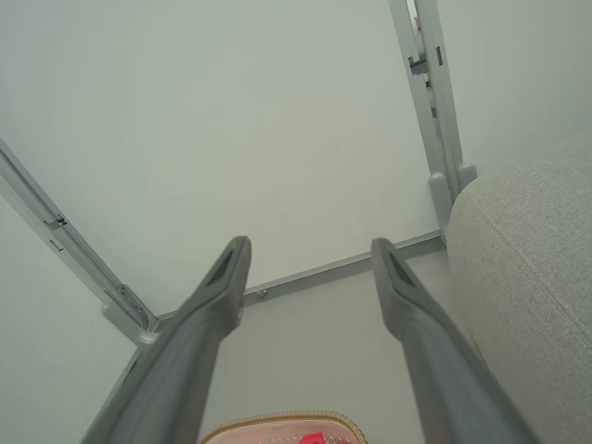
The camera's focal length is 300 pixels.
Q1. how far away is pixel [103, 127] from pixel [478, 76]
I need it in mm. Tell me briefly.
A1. Estimated: 815 mm.

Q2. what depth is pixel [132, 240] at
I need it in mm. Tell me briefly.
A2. 834 mm from the camera.

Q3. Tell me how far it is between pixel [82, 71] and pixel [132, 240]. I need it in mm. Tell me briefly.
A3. roughly 423 mm

